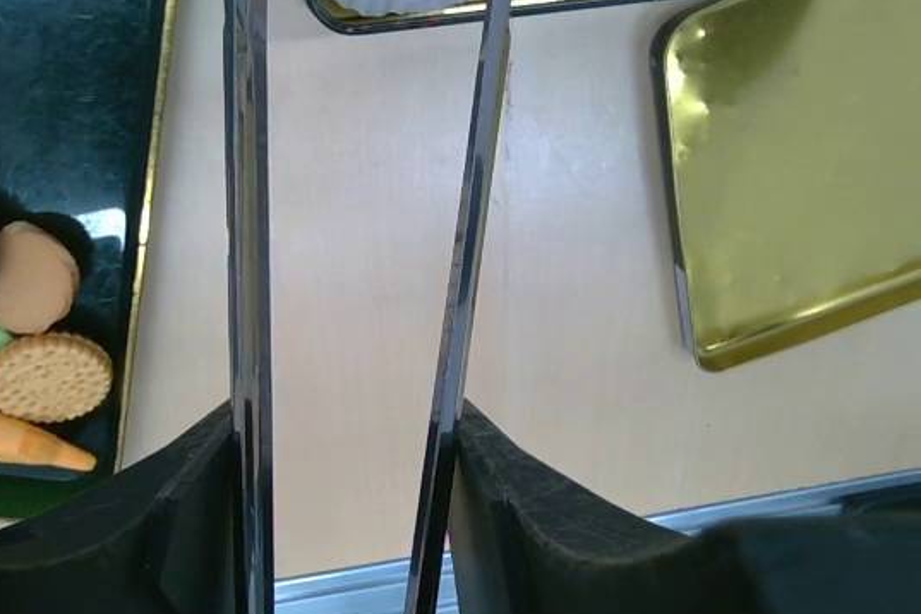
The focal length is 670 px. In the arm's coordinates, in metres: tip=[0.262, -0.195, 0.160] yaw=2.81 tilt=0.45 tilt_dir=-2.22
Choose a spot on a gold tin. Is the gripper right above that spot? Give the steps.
Gold tin: at (789, 84)
Going straight down, the gripper lands at: (309, 217)
Gap right in the image ≈ 0.205 m
Gap up in the image ≈ 0.049 m
Image right, in the arm's axes = (cos(yaw), sin(yaw)) = (cos(2.81), sin(2.81)) = (-0.946, 0.326)
Image up, in the arm's axes = (-sin(yaw), cos(yaw)) = (-0.326, -0.946)
Move = gap right × image right + gap up × image up = 0.205 × (-0.946, 0.326) + 0.049 × (-0.326, -0.946) = (-0.210, 0.020) m
Target = tip + move = (0.262, -0.195) + (-0.210, 0.020) = (0.052, -0.175) m
Length of the move = √((-0.210)² + 0.020²) = 0.211 m
Lined up (within 0.02 m)? 0.211 ≥ 0.02, so no
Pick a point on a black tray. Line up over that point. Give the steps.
Black tray: at (0, 36)
Going straight down, the gripper lands at: (309, 217)
Gap right in the image ≈ -0.103 m
Gap up in the image ≈ 0.072 m
Image right, in the arm's axes = (cos(yaw), sin(yaw)) = (cos(2.81), sin(2.81)) = (-0.946, 0.326)
Image up, in the arm's axes = (-sin(yaw), cos(yaw)) = (-0.326, -0.946)
Move = gap right × image right + gap up × image up = -0.103 × (-0.946, 0.326) + 0.072 × (-0.326, -0.946) = (0.074, -0.102) m
Target = tip + move = (0.262, -0.195) + (0.074, -0.102) = (0.336, -0.297) m
Length of the move = √(0.074² + (-0.102)²) = 0.126 m
Already lined up (within 0.02 m)? 0.126 ≥ 0.02, so no
